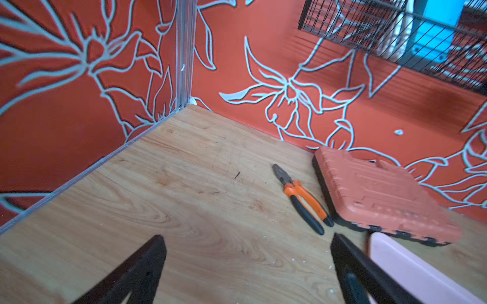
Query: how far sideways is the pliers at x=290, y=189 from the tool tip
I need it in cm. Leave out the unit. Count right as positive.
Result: 9.4
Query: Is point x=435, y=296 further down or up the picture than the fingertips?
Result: down
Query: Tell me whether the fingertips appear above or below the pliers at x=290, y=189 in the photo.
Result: below
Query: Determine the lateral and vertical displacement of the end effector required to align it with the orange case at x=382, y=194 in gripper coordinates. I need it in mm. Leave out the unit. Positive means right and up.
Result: 290, -160
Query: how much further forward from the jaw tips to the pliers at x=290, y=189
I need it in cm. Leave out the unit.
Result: 22.1
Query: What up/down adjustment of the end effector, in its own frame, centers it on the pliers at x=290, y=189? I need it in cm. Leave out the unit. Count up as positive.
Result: -15.0
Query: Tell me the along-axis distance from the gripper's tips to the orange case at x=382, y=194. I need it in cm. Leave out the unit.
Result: 21.9
